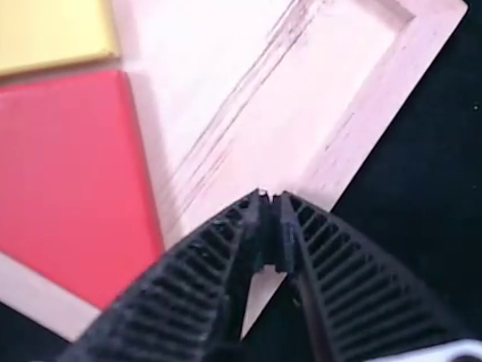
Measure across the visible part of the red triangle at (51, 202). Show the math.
True span ≈ 5.0 cm
Opposite edges: (30, 83), (67, 289)
Span in the image = √((67 − 30)² + (289 − 83)²) = 209 px
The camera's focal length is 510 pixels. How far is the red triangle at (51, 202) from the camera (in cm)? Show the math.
Distance = focal length × true span ÷ span in the image = 510 × 5.0 ÷ 209 = 12.2 cm
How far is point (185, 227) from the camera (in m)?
0.132
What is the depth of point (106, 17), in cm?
12.4
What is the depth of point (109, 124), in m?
0.122
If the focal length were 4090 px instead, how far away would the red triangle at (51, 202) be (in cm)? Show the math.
Distance = focal length × true span ÷ span in the image = 4090 × 5.0 ÷ 209 = 97.8 cm
